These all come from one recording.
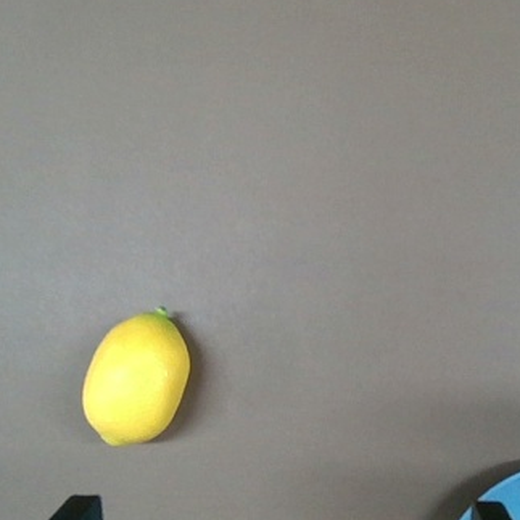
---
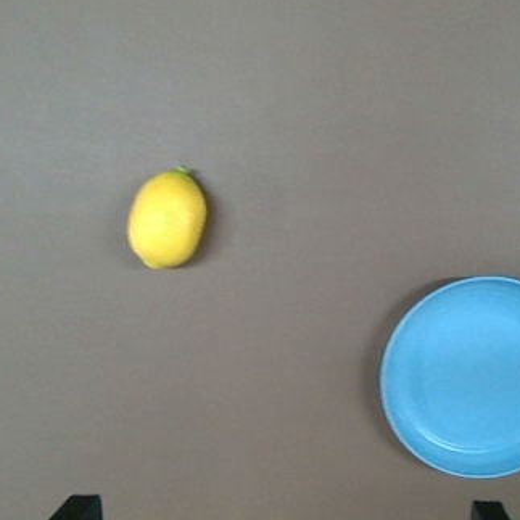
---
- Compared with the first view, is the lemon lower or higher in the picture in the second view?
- higher
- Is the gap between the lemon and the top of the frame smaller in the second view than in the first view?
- yes
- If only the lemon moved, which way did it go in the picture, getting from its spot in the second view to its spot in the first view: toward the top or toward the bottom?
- toward the bottom
